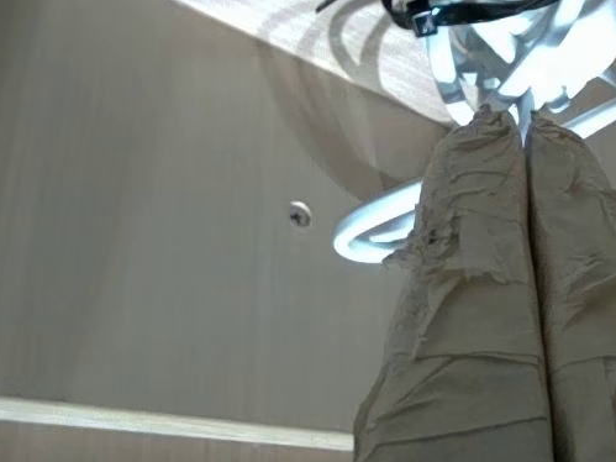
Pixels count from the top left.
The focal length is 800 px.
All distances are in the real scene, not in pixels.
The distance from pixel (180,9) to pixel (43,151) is 6 centimeters.
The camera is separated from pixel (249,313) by 23 centimeters.
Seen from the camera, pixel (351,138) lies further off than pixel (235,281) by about 4 centimeters.
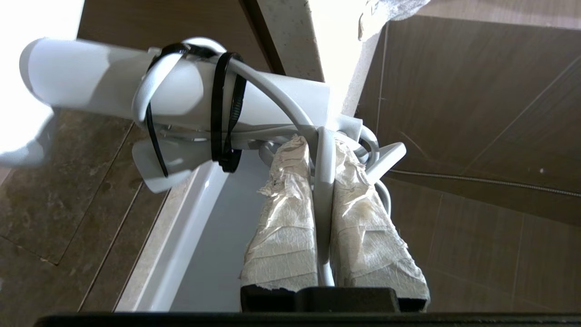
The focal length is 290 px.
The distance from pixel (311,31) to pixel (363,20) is 14 centimeters.
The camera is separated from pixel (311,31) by 21 centimeters.
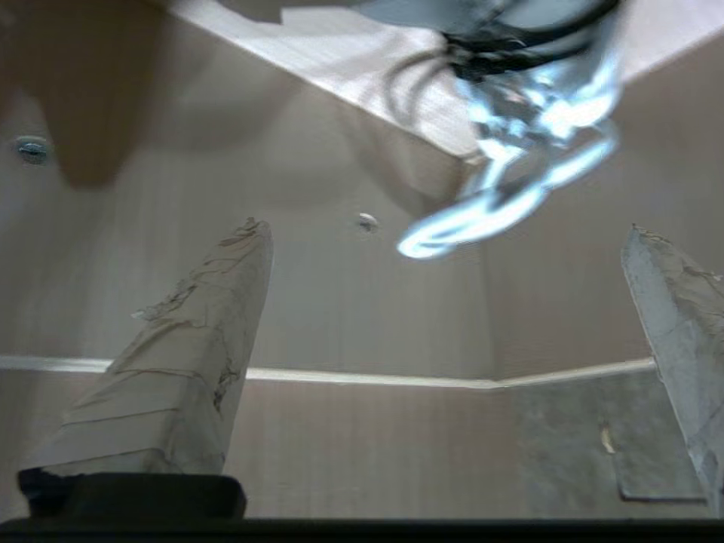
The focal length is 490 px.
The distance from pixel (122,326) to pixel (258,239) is 6 centimeters.
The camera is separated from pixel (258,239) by 11 centimeters.
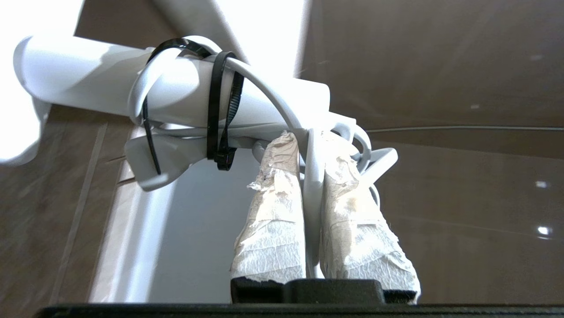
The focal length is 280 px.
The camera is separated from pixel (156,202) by 49 centimeters.
